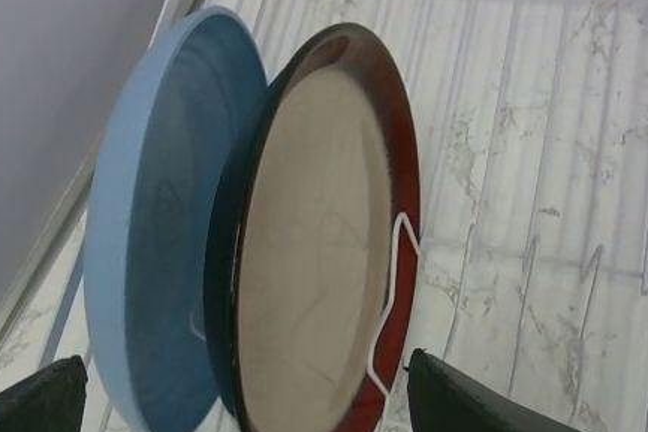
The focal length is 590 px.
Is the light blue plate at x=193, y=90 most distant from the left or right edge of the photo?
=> right
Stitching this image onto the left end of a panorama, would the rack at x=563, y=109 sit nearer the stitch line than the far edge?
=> yes
